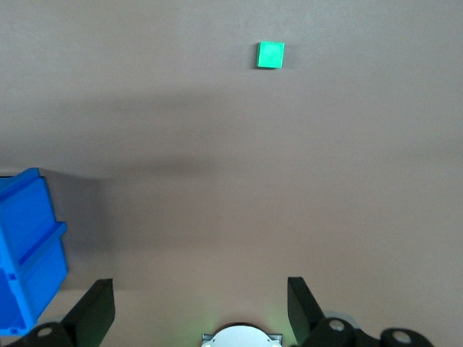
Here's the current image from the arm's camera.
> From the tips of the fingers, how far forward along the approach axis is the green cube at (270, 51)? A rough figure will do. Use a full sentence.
The axial distance from the jaws to the green cube at (270, 51) is 29 centimeters.
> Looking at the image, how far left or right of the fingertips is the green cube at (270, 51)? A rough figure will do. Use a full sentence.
The TCP must translate sideways to align with the green cube at (270, 51), by 9 centimeters right.
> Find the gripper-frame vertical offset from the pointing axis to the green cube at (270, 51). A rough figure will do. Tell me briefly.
It's 21 centimeters up.
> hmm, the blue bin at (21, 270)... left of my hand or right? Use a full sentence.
To reach the blue bin at (21, 270), the hand has to go left.
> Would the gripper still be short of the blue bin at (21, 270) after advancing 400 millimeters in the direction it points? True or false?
False
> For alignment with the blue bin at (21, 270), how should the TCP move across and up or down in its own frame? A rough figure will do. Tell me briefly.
Shift 30 centimeters left and 12 centimeters down.
